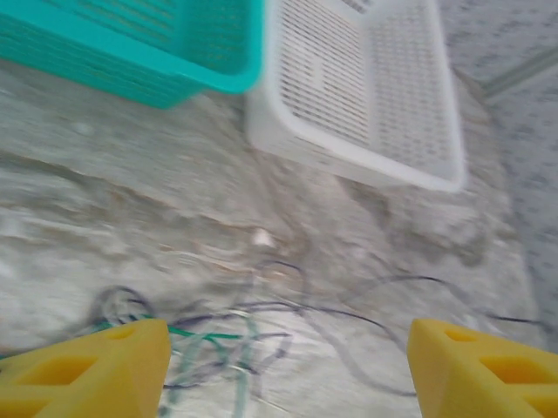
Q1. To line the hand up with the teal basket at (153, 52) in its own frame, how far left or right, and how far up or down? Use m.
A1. 0.079 m to the left, 0.069 m up

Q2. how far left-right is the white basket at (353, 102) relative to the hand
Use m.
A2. 0.089 m to the right

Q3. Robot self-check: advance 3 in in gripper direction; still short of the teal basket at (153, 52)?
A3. yes

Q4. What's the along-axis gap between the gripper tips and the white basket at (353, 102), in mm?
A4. 411 mm

